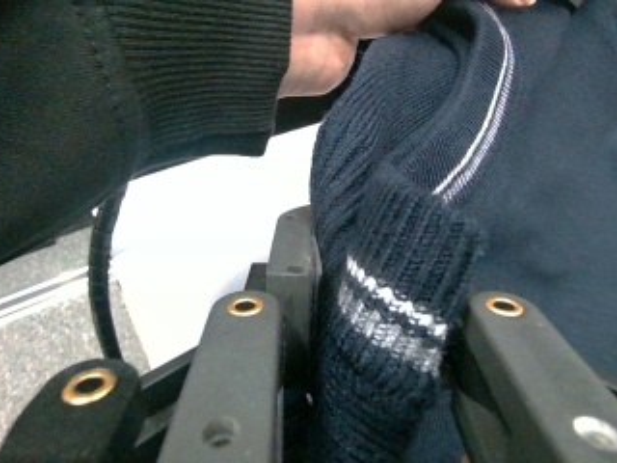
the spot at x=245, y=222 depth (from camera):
25.6 centimetres
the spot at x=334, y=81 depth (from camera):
17.1 centimetres
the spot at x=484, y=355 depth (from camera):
6.5 centimetres
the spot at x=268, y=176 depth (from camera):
29.0 centimetres
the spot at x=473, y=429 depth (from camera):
6.7 centimetres
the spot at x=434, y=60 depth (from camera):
14.1 centimetres
